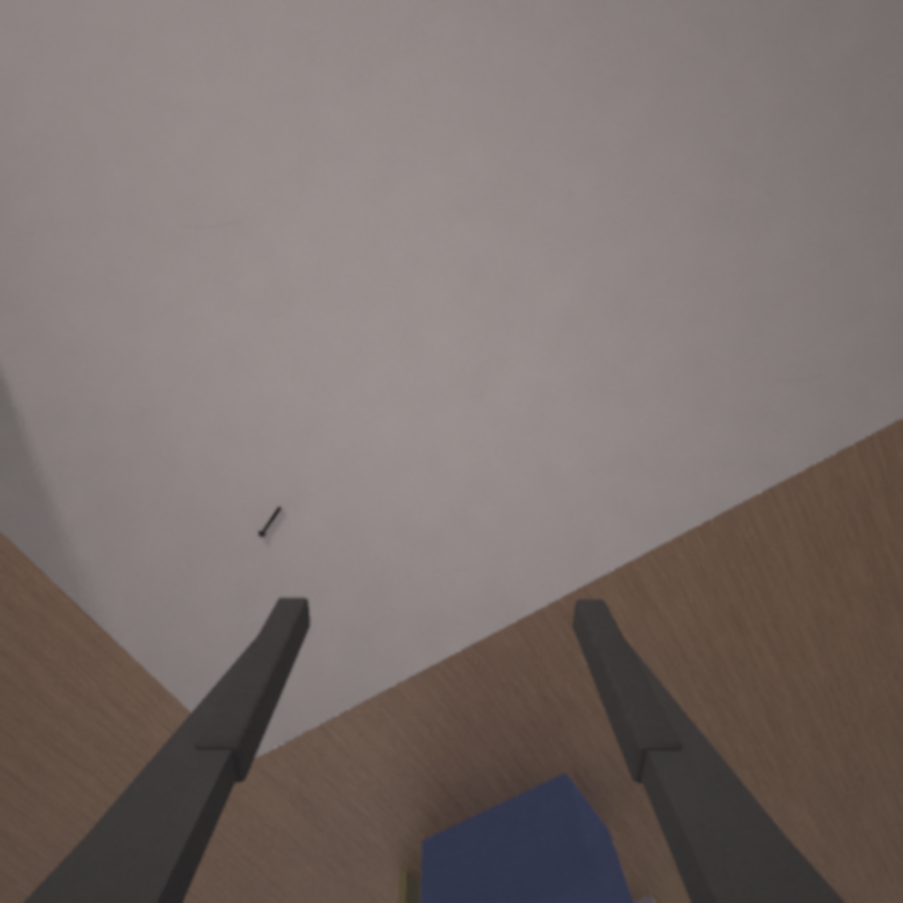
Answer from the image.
(1) In the gripper's own frame, what is the left/right and up/down move toward point (850, 194)? No need to be exact.
Solution: 23 cm to the right, 13 cm up.
(2) Quick check: fingertips to the bolt, along the approach axis, how far? No need to be exact.
Solution: Approx. 18 cm.
(3) For point (774, 329), give the up-or-down offset from the gripper's boresight in the wrist image. No need to be exact.
Solution: 6 cm up.
(4) Where do I need to move, side to side and up and down, to be pointing at point (13, 228)? No need to be exact.
Solution: 23 cm to the left, 11 cm up.
(5) i need the depth for point (850, 194)
No need to be exact.
Solution: Approx. 26 cm.
(6) how far left-right is the bolt relative to the hand
No need to be exact.
Solution: 12 cm to the left.
(7) how far ahead along the gripper direction is point (774, 329)
No need to be exact.
Solution: Approx. 20 cm.
